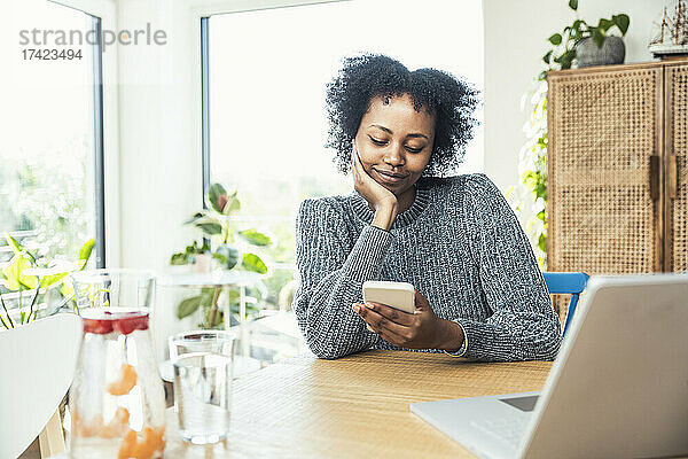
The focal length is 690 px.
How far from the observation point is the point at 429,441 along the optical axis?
0.86 m

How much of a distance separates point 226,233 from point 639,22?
7.33ft

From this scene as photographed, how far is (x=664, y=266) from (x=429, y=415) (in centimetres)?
211

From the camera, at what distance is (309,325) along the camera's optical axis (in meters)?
1.44

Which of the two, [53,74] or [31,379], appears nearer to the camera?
[31,379]

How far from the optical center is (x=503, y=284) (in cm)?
152

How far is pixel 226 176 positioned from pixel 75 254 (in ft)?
3.08

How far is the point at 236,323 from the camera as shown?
3789 millimetres

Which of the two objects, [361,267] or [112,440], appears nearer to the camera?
[112,440]

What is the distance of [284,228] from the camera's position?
3801 mm

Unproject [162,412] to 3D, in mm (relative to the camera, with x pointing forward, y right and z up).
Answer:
(779, -204, -206)

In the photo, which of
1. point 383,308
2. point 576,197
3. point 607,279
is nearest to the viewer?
point 607,279

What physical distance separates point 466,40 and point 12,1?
2.06 meters

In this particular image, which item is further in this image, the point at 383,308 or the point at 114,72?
the point at 114,72

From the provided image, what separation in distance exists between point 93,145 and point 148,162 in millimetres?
281

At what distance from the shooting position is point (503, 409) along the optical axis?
3.11 feet

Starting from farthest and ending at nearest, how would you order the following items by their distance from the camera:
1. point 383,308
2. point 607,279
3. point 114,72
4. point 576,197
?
point 114,72, point 576,197, point 383,308, point 607,279

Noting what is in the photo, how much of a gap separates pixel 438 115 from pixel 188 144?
2.41 metres

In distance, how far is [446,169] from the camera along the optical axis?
1.77 metres

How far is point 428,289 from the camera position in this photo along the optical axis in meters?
1.62

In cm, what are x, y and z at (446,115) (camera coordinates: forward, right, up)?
(175, 26, 29)

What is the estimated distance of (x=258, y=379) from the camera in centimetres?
117

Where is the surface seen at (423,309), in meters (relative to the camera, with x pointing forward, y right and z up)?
(1.27, 0.15, -0.15)
